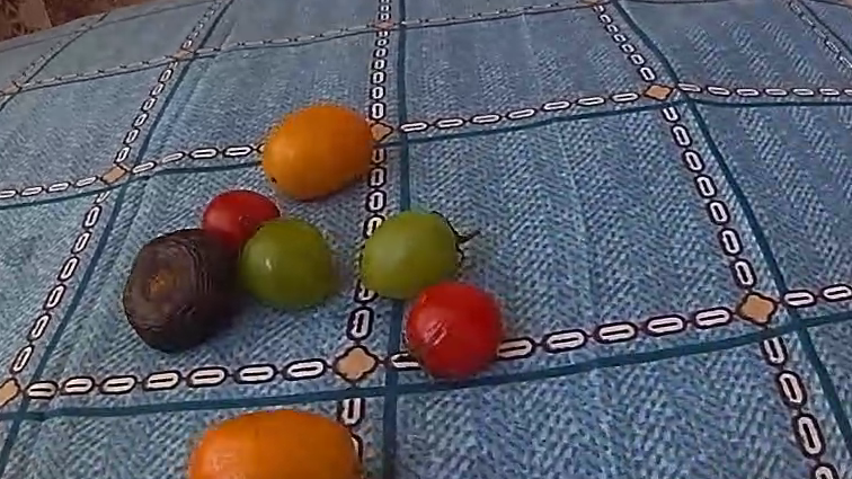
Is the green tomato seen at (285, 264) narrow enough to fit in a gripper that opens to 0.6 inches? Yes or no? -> No
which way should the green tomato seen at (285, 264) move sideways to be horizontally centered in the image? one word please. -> Right
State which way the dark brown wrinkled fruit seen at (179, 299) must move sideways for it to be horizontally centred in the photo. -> Right
